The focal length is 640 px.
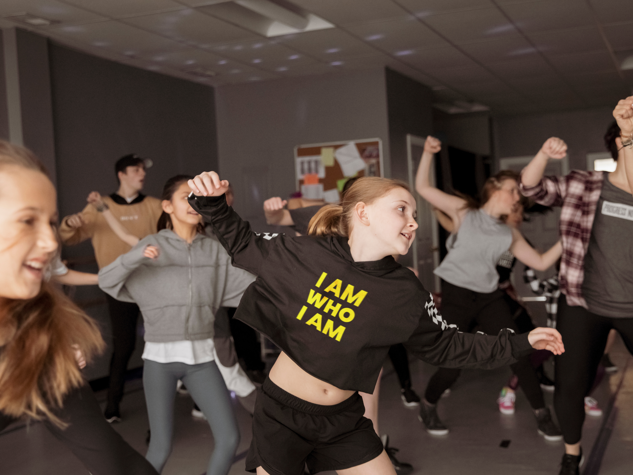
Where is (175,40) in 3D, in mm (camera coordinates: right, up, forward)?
(-1131, 1579, 5142)

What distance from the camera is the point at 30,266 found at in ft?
3.90

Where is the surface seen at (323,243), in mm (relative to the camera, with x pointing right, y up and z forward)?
(23, -20, 2064)

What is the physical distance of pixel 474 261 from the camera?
12.5 feet

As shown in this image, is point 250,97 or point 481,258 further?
point 250,97

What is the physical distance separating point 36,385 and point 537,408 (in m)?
3.24

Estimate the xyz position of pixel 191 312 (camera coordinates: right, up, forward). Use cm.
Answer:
(-53, -32, 269)

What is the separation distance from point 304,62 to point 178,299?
3.98 metres

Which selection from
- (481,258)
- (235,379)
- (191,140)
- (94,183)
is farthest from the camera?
(191,140)

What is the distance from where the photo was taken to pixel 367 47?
560 cm

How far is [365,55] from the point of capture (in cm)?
589

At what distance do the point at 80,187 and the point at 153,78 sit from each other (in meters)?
1.49

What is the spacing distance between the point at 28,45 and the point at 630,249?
14.2 ft

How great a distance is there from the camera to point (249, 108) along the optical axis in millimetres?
7033

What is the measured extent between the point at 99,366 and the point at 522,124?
7.85m

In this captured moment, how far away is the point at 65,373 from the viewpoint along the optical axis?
1.25 meters

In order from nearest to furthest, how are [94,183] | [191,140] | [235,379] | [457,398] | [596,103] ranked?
[235,379] < [457,398] < [94,183] < [191,140] < [596,103]

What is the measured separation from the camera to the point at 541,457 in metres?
3.44

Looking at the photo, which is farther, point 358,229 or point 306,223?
point 306,223

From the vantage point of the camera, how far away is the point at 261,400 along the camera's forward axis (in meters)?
2.01

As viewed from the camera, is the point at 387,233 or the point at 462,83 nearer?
the point at 387,233

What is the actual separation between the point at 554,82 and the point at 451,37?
281 cm

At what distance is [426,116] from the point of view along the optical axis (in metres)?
7.56
